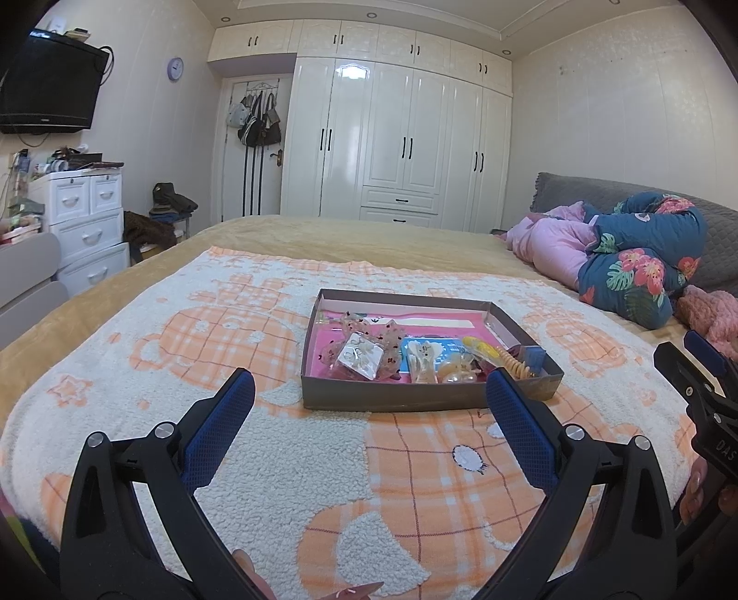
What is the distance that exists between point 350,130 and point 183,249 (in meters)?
2.258

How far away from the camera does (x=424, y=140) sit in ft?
8.232

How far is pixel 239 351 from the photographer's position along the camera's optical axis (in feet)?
1.035

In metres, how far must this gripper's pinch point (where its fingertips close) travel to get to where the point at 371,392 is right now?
0.130

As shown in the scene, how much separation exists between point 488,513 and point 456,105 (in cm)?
318.8

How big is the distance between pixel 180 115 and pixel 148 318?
262.7cm

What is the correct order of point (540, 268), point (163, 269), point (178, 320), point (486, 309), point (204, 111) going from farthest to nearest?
point (204, 111) → point (540, 268) → point (163, 269) → point (486, 309) → point (178, 320)

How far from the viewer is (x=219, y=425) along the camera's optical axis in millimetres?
73

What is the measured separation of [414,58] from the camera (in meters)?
2.156

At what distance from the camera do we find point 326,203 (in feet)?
8.676

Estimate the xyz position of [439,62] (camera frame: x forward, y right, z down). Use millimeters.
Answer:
(2184, 748, -2432)

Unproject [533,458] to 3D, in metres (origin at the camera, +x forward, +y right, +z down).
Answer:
(0.062, 0.048, 0.048)

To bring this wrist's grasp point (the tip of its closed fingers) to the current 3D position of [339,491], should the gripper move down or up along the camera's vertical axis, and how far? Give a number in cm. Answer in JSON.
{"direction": "down", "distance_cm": 10.6}

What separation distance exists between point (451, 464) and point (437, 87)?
315.5cm

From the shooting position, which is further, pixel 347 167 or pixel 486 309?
pixel 347 167

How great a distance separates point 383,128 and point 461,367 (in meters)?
2.728

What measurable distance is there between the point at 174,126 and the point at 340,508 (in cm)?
287.4

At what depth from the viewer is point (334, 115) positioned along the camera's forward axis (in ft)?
7.676

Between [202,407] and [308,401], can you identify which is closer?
[202,407]

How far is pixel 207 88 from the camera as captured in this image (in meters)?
2.084

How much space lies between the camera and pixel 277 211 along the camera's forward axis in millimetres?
3064

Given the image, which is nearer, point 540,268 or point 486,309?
point 486,309

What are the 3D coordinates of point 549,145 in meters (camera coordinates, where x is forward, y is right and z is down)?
(1.961, 1.659, -1.367)

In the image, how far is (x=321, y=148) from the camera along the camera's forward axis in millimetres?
2449

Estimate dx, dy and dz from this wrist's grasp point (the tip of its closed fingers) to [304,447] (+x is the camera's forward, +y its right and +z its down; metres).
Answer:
(0.073, -0.052, 0.090)

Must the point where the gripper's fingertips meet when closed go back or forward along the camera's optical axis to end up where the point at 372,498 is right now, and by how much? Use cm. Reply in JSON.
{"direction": "forward", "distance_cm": 3.3}

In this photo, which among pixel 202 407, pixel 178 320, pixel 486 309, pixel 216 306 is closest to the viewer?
pixel 202 407
